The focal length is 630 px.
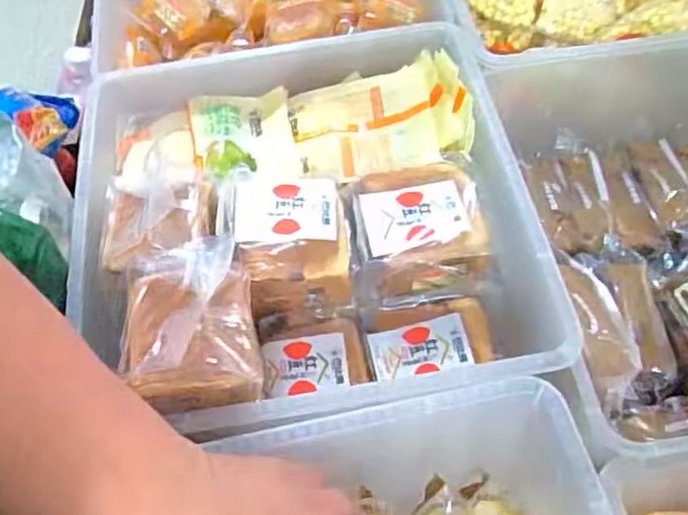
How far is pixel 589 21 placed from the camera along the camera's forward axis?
0.558m

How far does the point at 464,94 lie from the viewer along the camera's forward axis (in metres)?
0.475

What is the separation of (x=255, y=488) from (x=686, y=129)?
49.3 cm

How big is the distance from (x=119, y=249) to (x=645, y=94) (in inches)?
17.29

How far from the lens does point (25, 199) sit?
388mm

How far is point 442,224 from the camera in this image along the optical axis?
1.387 feet

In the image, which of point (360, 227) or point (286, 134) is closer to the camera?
point (360, 227)

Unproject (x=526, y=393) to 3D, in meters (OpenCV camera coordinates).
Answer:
(0.101, 0.075, 0.349)

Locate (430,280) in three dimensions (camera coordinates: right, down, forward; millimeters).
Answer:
(62, 17, 453)

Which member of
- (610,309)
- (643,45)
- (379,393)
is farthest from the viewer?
(643,45)

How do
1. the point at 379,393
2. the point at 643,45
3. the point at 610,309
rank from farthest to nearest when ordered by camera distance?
the point at 643,45 → the point at 610,309 → the point at 379,393

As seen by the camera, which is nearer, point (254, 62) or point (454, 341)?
point (454, 341)

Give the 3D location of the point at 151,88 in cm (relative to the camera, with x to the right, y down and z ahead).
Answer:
(-15.5, -13.7, 51.0)

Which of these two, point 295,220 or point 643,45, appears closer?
point 295,220

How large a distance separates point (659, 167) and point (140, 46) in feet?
1.514

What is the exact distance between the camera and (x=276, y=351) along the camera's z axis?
17.40 inches

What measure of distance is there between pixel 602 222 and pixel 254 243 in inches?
11.17

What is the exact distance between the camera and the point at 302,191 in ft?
1.410

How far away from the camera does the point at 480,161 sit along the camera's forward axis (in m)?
0.445

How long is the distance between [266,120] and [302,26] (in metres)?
0.103

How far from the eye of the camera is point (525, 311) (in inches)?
15.16

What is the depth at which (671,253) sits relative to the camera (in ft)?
1.591

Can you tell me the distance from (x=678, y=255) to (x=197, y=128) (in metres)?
0.386
